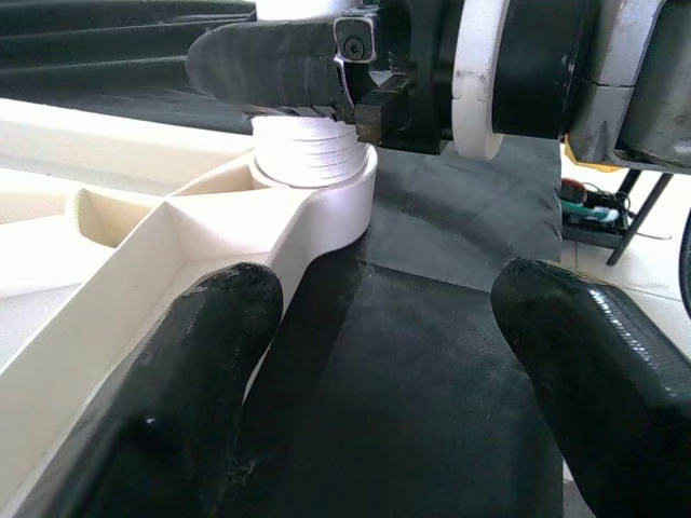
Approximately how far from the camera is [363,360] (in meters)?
0.149

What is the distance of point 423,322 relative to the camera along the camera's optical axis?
0.160 m

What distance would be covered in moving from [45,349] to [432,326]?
11.5cm

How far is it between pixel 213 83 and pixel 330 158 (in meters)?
0.050

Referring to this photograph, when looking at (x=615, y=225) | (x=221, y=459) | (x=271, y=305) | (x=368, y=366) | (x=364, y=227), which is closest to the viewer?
(x=221, y=459)

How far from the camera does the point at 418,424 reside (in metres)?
0.132

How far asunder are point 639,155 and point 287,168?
111 millimetres

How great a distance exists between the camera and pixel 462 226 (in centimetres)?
20.0

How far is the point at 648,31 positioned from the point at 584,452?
0.259 ft

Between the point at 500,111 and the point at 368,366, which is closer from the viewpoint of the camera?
the point at 500,111

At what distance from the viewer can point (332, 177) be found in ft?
0.548

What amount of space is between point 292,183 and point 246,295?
0.315ft

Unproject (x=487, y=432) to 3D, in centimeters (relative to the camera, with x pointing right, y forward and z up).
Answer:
(4.0, 13.0, -5.0)

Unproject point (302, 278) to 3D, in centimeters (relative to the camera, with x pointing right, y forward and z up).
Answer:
(-1.9, 17.7, -0.7)

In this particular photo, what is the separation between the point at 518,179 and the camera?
0.226 metres

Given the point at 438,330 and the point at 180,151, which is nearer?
the point at 438,330

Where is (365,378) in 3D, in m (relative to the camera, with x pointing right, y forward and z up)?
(0.005, 0.144, -0.038)

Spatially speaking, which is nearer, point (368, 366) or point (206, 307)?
point (206, 307)

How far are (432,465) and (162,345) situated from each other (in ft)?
0.296

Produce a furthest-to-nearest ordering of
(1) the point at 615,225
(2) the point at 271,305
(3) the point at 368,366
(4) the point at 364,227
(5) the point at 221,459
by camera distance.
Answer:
(1) the point at 615,225
(4) the point at 364,227
(3) the point at 368,366
(2) the point at 271,305
(5) the point at 221,459

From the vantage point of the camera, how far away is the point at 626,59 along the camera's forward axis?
0.089 meters

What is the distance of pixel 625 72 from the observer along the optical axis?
0.091 m

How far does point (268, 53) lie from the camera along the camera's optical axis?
0.365 feet
